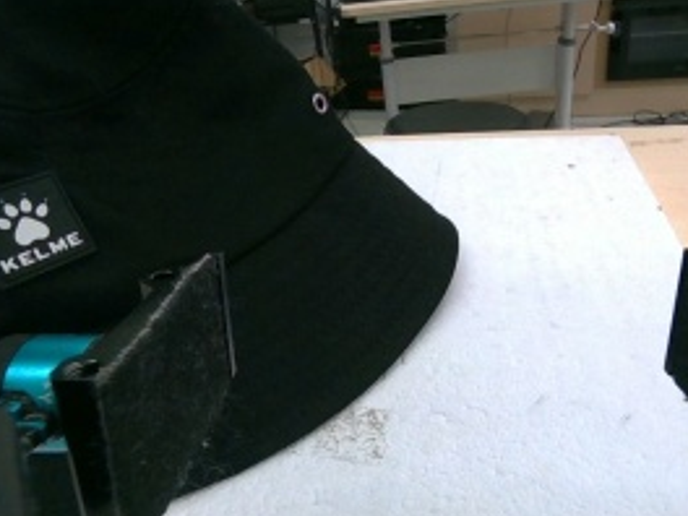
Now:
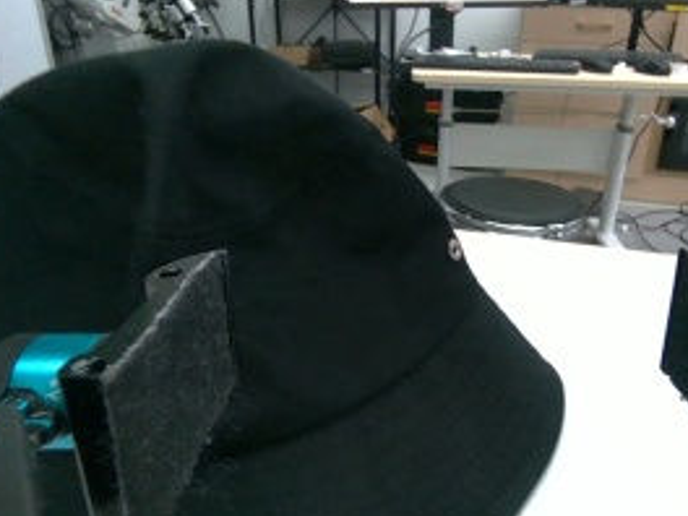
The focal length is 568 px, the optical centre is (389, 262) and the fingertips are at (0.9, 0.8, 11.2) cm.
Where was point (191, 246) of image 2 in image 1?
[28, 119]
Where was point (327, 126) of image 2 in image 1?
out of view
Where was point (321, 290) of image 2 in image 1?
[183, 158]
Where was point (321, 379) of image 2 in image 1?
[189, 240]
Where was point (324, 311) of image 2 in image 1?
[188, 177]
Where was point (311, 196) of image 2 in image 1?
[160, 65]
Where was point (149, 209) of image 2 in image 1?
out of view
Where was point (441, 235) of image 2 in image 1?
[303, 89]
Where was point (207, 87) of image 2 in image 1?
out of view
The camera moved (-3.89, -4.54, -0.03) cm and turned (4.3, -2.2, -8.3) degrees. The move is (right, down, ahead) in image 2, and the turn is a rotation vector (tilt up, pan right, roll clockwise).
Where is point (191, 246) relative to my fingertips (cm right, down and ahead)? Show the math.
Same point in image 1: (28, 119)
Lens distortion: small
Corrected for the turn = (28, 119) rotated by (-4.3, 2.2, 8.3) degrees = (84, 119)
Parallax in y = 119 - 246 = -127 px
Pixels from centre = 119 - 262 = -143 px
Depth = (focal length × move down - pixels from centre × move ahead) / parallax = (568 × (-4.54) - (-143) × (-0.03)) / (-127) = (-2578.72 - 4.29) / (-127) = -2583.01 / (-127) = 20.3 cm
Right of the camera = (x - centre x) × depth / focal length = (191 - 389) × 20.3 / 568 = -7.1 cm
Down from the camera = (y - centre y) × depth / focal length = (246 - 262) × 20.3 / 568 = -0.6 cm
From the fingertips = (right, down, depth) - fingertips = (-7.1, -0.6, 20.3) - (0.9, 0.8, 11.2) = (-8.0, -1.4, 9.1) cm
Would closing now pinch that exact spot? no
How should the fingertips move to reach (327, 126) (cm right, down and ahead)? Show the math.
Same point in image 1: out of view, so can't triangulate
Depth ≈ 21.7 cm
Right of the camera = (x - centre x) × depth / focal length = (327 - 389) × 21.7 / 568 = -2.4 cm
Down from the camera = (y - centre y) × depth / focal length = (126 - 262) × 21.7 / 568 = -5.2 cm
From the fingertips = (right, down, depth) - fingertips = (-2.4, -5.2, 21.7) - (0.9, 0.8, 11.2) = (-3.3, -6.0, 10.5) cm
Would closing now pinch that exact spot? no
